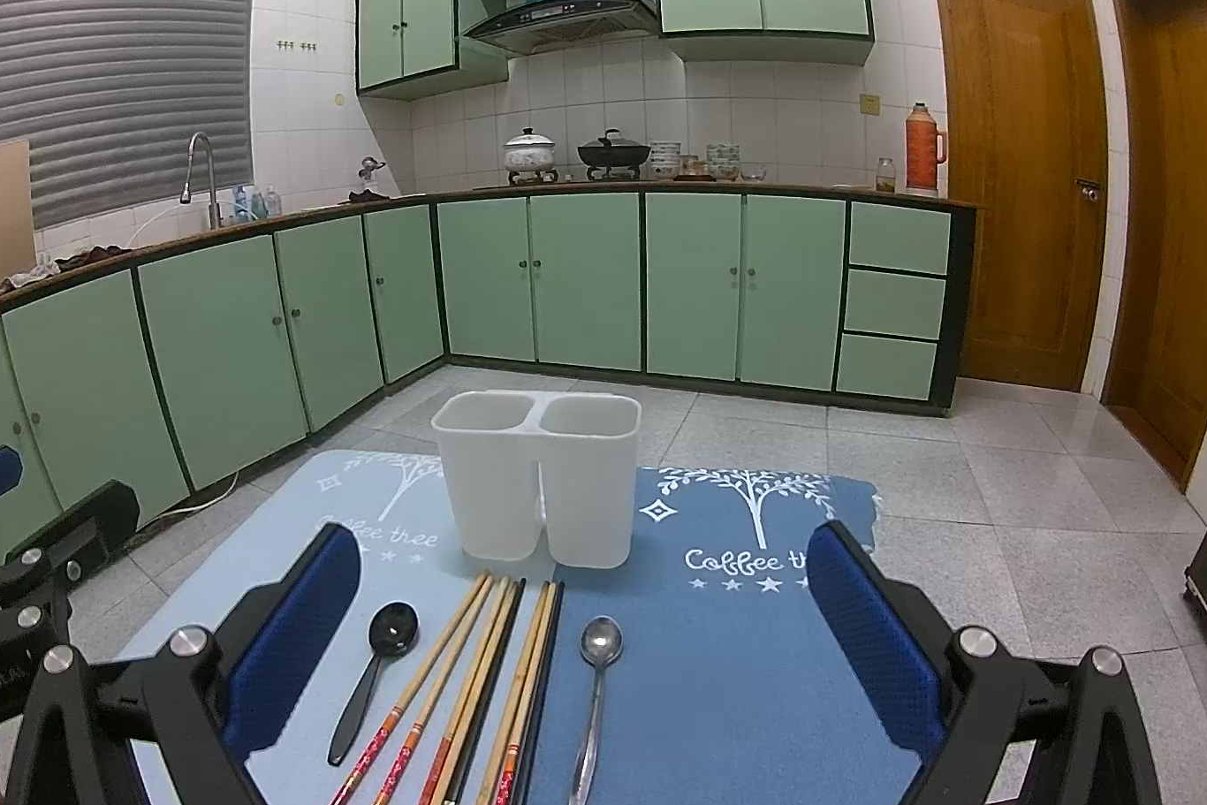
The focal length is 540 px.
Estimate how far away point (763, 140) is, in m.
2.114
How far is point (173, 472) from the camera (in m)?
1.236
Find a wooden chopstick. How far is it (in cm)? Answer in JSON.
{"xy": [413, 687], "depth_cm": 29.6}
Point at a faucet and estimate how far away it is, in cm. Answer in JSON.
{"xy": [196, 137], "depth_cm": 138.4}
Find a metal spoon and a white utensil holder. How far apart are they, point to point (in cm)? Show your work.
Metal spoon: at (599, 635), depth ≈ 33.9 cm
White utensil holder: at (520, 456), depth ≈ 38.5 cm
Offset across the image ≈ 13.1 cm
Depth offset = 38.5 − 33.9 = 4.6 cm
Total distance = √(offset across the image² + depth offset²) = √(13.1² + 4.6²) = 13.9 cm
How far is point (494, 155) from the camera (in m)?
2.621
